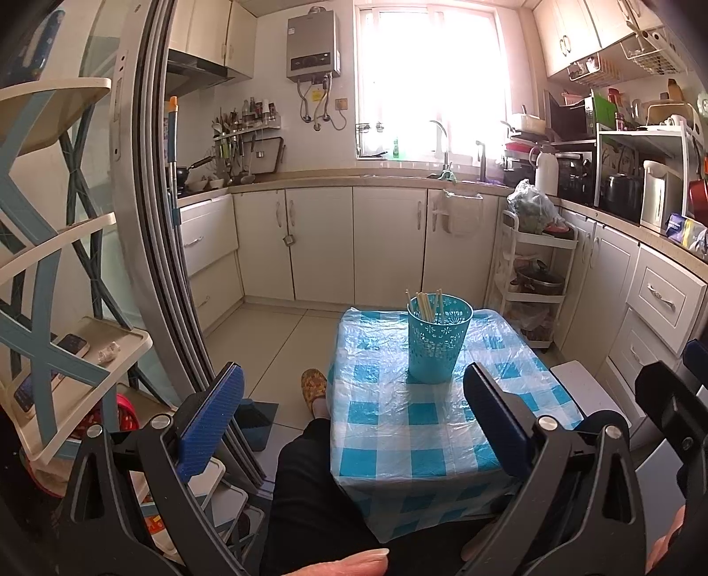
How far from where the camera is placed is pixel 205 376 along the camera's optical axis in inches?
17.88

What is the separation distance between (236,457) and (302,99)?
201.6 cm

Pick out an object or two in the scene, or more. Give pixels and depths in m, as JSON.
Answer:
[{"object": "turquoise cup", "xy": [438, 339], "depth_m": 0.474}]

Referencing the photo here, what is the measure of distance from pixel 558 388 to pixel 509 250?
0.79 metres

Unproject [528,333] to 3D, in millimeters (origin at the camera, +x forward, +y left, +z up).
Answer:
(1159, -896, -230)

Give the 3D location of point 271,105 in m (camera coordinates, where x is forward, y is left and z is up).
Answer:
(1.575, 0.573, 1.305)

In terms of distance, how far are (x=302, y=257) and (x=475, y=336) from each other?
107.2 centimetres

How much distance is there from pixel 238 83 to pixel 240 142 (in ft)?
1.81

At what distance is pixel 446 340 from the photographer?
0.47m

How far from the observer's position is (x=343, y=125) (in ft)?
5.31

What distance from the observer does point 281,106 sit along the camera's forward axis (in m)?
1.59

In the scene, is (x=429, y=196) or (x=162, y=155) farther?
(x=429, y=196)

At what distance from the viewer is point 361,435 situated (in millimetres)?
420

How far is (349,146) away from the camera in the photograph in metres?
1.68

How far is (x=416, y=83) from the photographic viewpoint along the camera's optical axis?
57.20 inches

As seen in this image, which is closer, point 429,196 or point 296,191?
point 429,196

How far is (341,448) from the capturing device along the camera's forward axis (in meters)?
0.39
